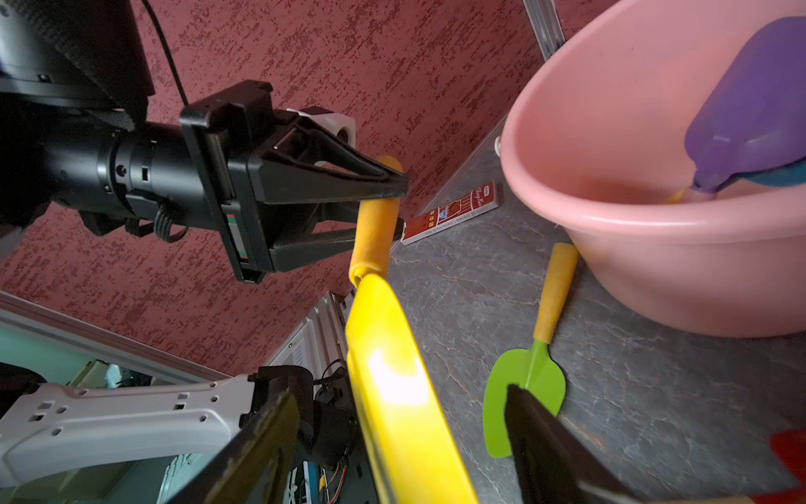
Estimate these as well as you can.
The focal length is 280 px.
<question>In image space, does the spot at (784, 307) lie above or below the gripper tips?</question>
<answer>above</answer>
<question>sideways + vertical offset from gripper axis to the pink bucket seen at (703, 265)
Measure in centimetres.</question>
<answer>16.3 to the right, then 1.2 up</answer>
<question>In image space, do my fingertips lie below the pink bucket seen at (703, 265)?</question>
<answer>yes</answer>
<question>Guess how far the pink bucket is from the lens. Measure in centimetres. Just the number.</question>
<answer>15.1</answer>
